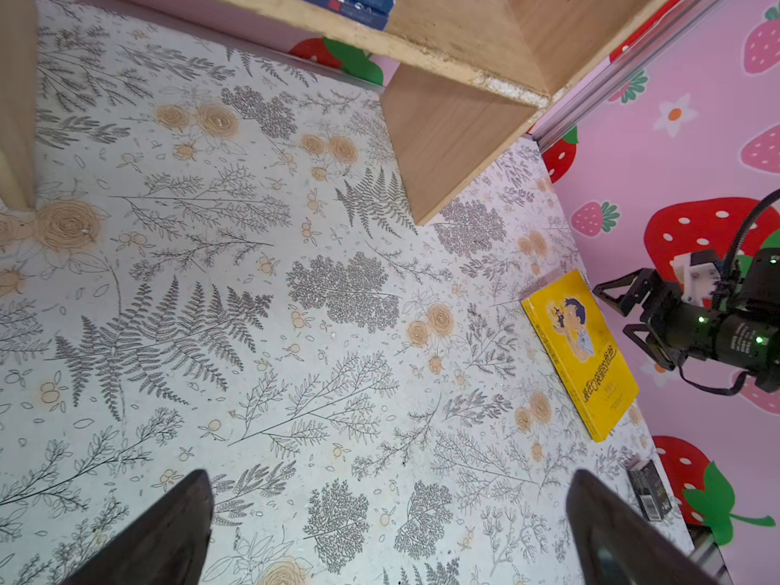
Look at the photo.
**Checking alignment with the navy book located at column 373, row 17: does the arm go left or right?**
Hmm, left.

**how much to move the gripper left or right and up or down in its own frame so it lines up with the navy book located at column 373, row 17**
It's 12mm left and 120mm up in the gripper's frame.

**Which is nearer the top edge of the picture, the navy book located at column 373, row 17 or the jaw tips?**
The navy book located at column 373, row 17 is nearer the top of the picture than the jaw tips.

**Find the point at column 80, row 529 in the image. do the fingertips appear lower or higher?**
In the image, the fingertips appear higher than the point at column 80, row 529.

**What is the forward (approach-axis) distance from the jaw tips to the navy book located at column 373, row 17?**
183mm forward.

